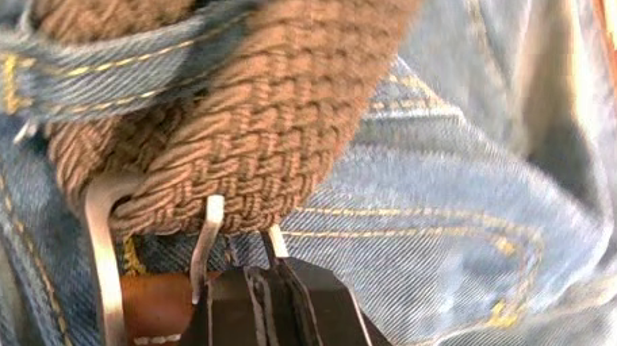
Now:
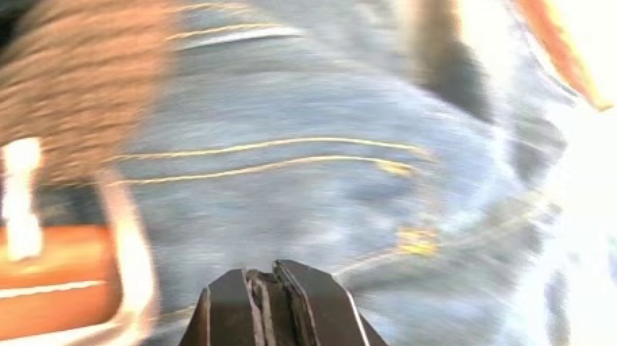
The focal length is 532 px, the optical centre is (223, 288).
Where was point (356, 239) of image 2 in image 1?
[460, 310]
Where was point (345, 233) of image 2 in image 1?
[454, 304]
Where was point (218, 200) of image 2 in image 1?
[358, 259]
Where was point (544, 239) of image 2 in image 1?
[606, 325]
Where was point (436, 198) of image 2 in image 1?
[531, 277]
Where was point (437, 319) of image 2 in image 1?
out of view
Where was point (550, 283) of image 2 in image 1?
out of view
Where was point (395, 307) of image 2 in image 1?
out of view
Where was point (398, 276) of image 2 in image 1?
out of view
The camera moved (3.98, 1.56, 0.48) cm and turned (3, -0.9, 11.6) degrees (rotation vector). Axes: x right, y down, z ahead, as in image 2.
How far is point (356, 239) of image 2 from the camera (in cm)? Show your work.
Match in image 1: (460, 310)
Lens distortion: small
Without the rotation = (460, 310) rotated by (-3, 0.9, -11.6) degrees = (473, 289)
Disparity in x = 473 - 356 = 117 px
Pixels from centre = 473 - 223 = 250 px
Depth = (focal length * move right - pixels from centre * move ahead) / disparity = (532 * 3.98 - 250 * 0.48) / 117 = (2117.36 - 120) / 117 = 1997.36 / 117 = 17.1 cm
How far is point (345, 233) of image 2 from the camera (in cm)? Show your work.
Match in image 1: (454, 304)
Lens distortion: small
Without the rotation = (454, 304) rotated by (-3, 0.9, -11.6) degrees = (465, 284)
Disparity in x = 465 - 345 = 120 px
Pixels from centre = 465 - 223 = 242 px
Depth = (focal length * move right - pixels from centre * move ahead) / disparity = (532 * 3.98 - 242 * 0.48) / 120 = (2117.36 - 116.16) / 120 = 2001.2 / 120 = 16.7 cm
